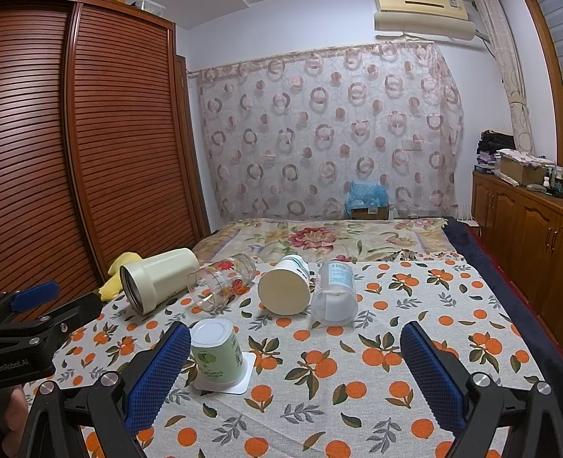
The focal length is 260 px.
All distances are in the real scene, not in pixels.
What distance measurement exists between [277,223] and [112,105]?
1.186 m

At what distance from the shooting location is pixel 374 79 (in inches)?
71.26

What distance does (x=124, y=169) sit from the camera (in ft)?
3.227

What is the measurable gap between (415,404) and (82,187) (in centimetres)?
110.5

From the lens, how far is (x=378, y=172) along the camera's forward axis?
2.067 metres

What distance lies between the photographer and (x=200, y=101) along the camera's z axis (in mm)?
2240

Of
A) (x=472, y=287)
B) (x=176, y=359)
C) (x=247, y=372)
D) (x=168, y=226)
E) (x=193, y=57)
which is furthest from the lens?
(x=193, y=57)

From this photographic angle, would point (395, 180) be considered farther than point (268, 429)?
Yes

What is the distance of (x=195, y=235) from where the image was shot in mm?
1517

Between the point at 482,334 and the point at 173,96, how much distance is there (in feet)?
5.388

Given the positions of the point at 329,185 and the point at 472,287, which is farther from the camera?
the point at 329,185

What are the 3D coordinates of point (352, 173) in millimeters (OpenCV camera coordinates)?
(600, -487, 2139)

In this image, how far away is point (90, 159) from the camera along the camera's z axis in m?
0.794

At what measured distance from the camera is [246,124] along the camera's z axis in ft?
7.292

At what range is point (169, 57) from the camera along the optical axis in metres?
1.182

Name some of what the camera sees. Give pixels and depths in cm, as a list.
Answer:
- white square coaster [239,387]: 23.1 cm

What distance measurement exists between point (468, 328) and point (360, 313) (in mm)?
151

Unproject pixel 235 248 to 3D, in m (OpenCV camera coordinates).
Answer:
(-0.230, 0.094, 1.287)
